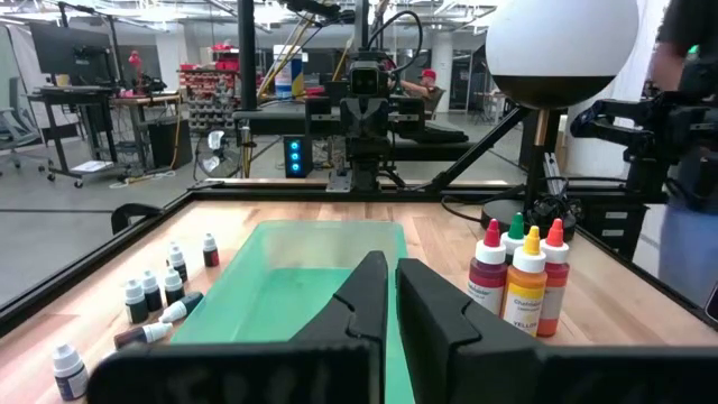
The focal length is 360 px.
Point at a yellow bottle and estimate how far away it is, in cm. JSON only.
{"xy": [522, 299], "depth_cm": 34.5}
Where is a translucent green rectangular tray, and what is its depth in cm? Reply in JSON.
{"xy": [293, 264], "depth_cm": 52.5}
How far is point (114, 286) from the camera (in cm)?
47.7
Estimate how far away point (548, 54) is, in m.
0.50
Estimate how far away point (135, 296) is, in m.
0.40
